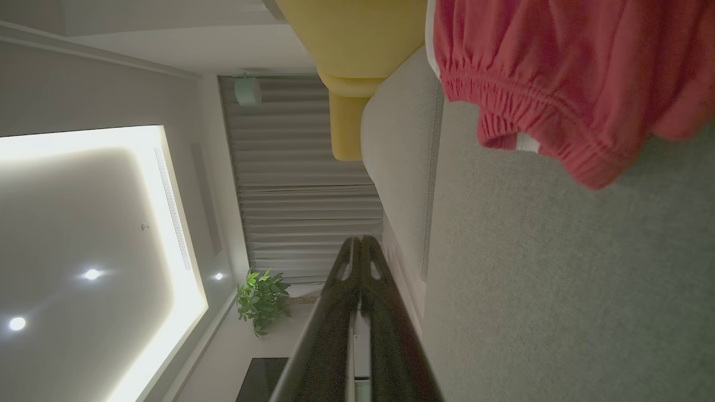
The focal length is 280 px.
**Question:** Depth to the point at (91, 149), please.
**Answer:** Approx. 1.79 m

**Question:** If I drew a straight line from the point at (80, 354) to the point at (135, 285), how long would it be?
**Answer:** Approx. 0.60 m

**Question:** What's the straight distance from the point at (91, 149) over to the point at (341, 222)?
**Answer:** Approx. 2.69 m

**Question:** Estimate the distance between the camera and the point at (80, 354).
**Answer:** Approx. 1.59 m

